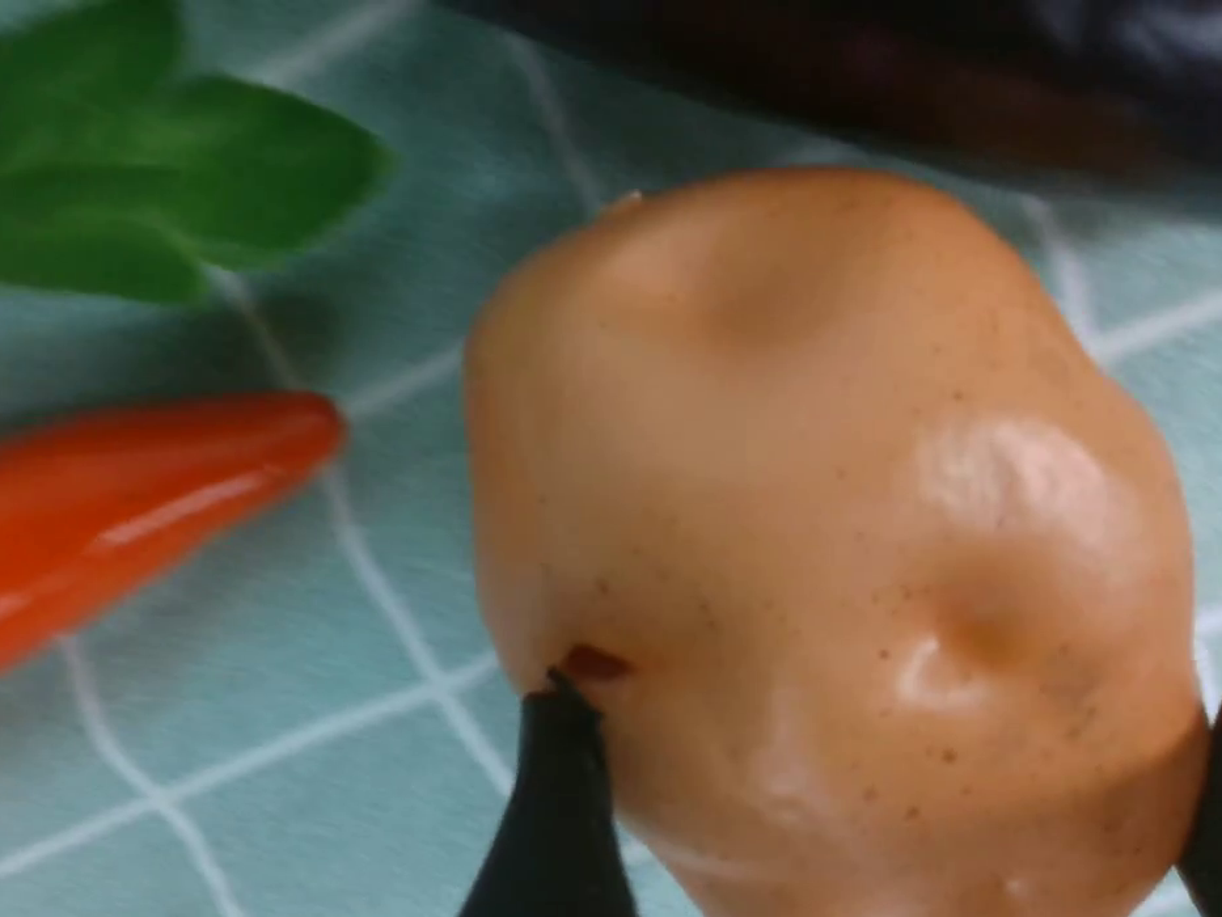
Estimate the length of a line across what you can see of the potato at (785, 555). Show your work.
Actual size ≈ 6.3 cm
Edge pixels: (477, 555), (1192, 555)
Apparent size = 1192 - 477 = 715 px
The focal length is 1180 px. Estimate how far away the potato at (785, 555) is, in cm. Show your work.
Depth = focal length · actual size / apparent size = 1180 · 6.3 / 715 = 10.4 cm
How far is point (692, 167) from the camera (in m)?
0.14
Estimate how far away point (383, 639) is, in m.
0.16
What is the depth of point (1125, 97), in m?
0.10
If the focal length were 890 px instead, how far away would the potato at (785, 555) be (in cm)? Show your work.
Depth = focal length · actual size / apparent size = 890 · 6.3 / 715 = 7.8 cm
